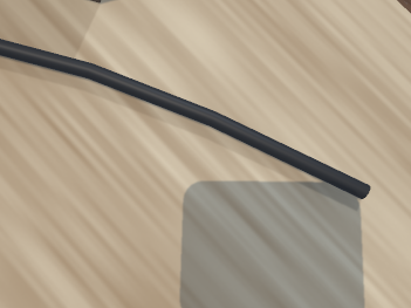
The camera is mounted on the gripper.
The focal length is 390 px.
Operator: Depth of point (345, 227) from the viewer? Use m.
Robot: It's 0.129 m away.
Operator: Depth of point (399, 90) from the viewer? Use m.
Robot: It's 0.147 m away.
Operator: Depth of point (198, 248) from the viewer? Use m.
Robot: It's 0.120 m away.
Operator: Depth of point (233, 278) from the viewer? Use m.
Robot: It's 0.119 m away.
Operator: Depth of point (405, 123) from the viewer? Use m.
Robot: It's 0.143 m away.
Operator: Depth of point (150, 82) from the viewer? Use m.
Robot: It's 0.134 m away.
